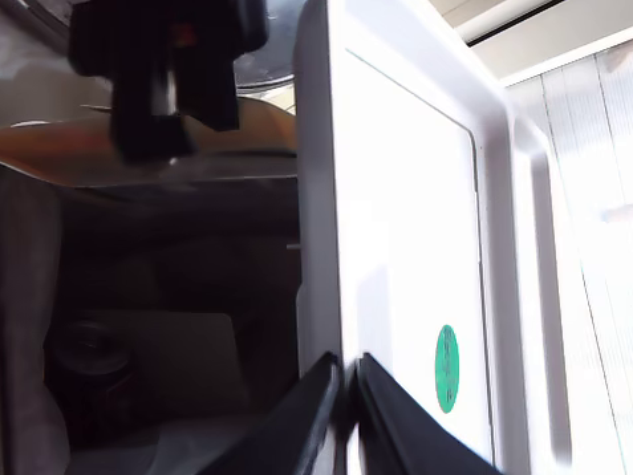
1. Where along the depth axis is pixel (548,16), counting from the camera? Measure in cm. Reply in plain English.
The distance from the camera to pixel (548,16) is 53 centimeters.
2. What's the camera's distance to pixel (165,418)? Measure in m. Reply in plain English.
Seen from the camera, pixel (165,418) lies at a depth of 0.55 meters.
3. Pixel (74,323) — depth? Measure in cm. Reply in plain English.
Seen from the camera, pixel (74,323) lies at a depth of 55 centimeters.
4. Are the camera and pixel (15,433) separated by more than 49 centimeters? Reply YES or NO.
NO
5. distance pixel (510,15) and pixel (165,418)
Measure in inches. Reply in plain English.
The vector from pixel (510,15) to pixel (165,418) has a length of 19 inches.
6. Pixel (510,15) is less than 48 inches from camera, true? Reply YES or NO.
YES
